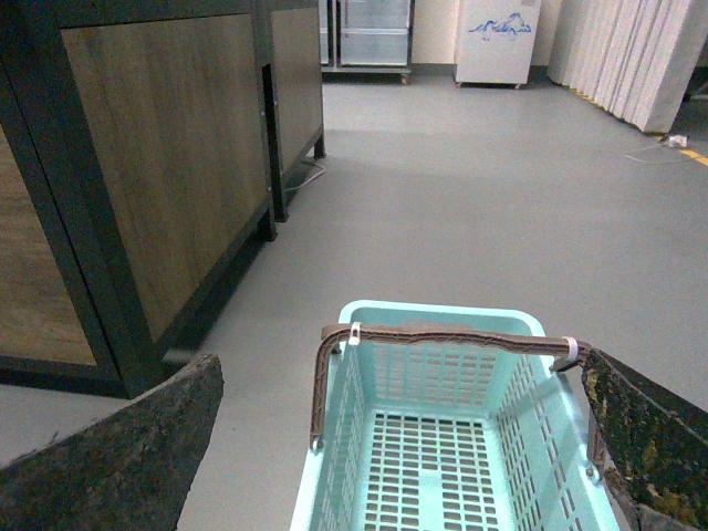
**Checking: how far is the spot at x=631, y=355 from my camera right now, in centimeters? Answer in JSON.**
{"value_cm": 83.7}

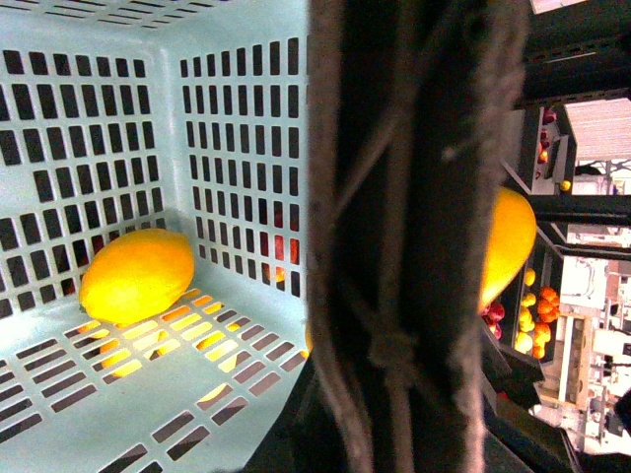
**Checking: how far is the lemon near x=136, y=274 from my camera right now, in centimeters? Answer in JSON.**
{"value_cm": 28.1}

